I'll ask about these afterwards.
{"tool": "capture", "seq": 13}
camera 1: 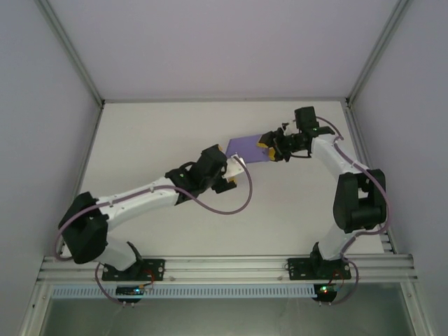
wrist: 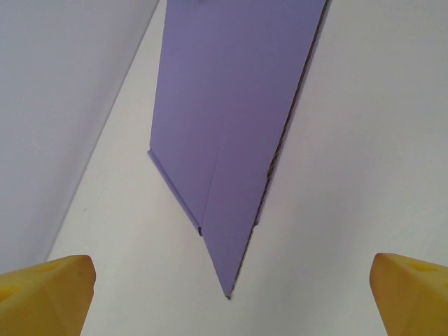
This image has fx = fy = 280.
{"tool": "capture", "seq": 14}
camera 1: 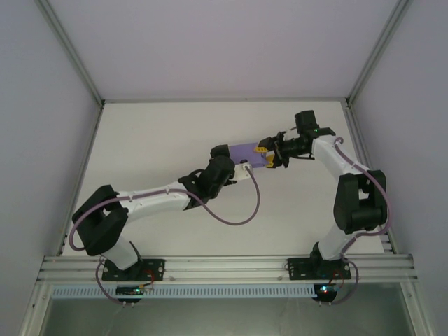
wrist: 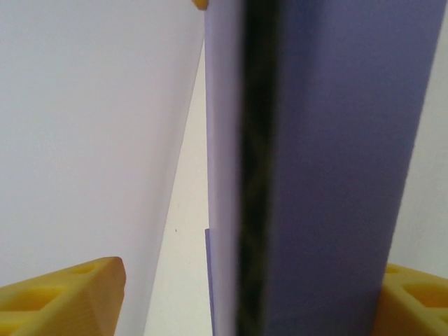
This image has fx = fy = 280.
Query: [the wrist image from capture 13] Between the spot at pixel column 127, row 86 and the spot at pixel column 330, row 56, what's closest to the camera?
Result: the spot at pixel column 330, row 56
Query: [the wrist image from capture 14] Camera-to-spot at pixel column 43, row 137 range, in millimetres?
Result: approx. 407 millimeters
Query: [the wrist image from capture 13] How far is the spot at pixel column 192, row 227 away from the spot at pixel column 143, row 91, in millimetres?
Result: approx. 241 millimeters
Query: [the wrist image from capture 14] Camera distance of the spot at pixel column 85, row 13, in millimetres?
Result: approx. 402 millimeters
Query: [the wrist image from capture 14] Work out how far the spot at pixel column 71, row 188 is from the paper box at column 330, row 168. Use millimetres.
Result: approx. 474 millimeters
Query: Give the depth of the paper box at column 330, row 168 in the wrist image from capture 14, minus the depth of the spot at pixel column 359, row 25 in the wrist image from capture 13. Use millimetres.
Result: -208 millimeters
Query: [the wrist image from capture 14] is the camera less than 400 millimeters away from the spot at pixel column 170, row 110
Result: no
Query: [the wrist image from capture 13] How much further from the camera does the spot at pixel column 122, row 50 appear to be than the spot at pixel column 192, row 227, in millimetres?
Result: approx. 177 millimeters
